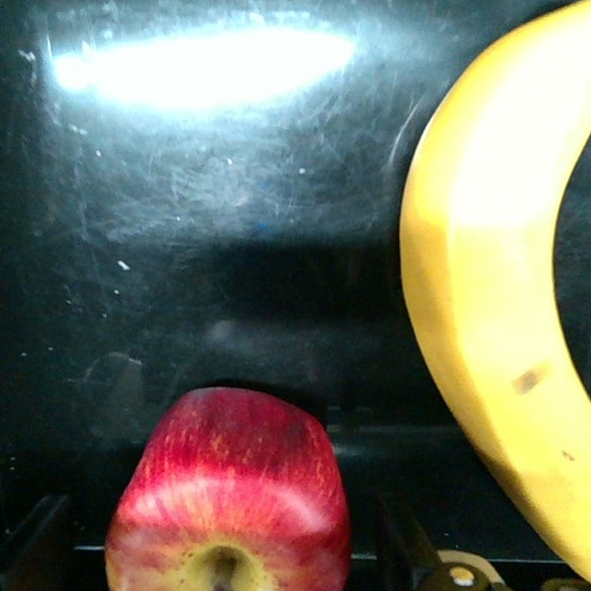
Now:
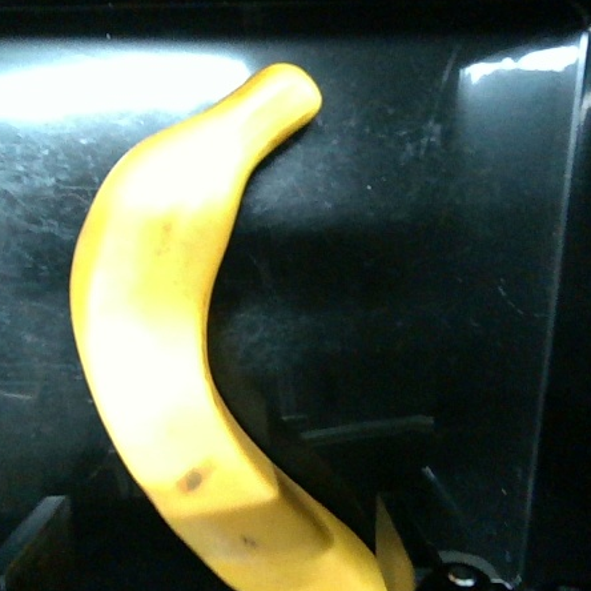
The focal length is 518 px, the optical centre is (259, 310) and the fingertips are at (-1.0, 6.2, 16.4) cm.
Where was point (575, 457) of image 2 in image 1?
out of view
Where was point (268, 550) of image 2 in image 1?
[585, 470]
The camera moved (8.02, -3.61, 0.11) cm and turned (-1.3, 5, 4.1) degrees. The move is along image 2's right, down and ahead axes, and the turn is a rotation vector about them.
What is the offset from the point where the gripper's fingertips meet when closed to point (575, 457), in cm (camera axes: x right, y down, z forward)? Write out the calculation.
In image 1: out of view, so can't triangulate
Estimated depth ≈ 18.0 cm
Right of the camera ≈ 11.1 cm
Down from the camera ≈ 5.2 cm
Offset = (right, down, depth) - fingertips = (11.1, 5.2, 18.0) - (-1.0, 6.2, 16.4) = (12.1, -1.0, 1.6) cm
Between the fingers? no
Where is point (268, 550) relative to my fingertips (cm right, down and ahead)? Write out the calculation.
In image 1: (585, 470)
Lens distortion: small
Corrected for the turn = (585, 470) rotated by (1.3, -5, -4.1) degrees = (533, 429)
Disparity in x = 533 - 268 = 265 px
Pixels from centre = 533 - 259 = 274 px
Depth = (focal length × move right - pixels from centre × move ahead) / disparity = (518 × 8.02 - 274 × 0.11) / 265 = (4154.36 - 30.14) / 265 = 4124.22 / 265 = 15.6 cm
Right of the camera = (x - centre x) × depth / focal length = (268 - 259) × 15.6 / 518 = 0.3 cm
Down from the camera = (y - centre y) × depth / focal length = (550 - 310) × 15.6 / 518 = 7.2 cm
Offset = (right, down, depth) - fingertips = (0.3, 7.2, 15.6) - (-1.0, 6.2, 16.4) = (1.3, 1.0, -0.8) cm
Between the fingers? yes
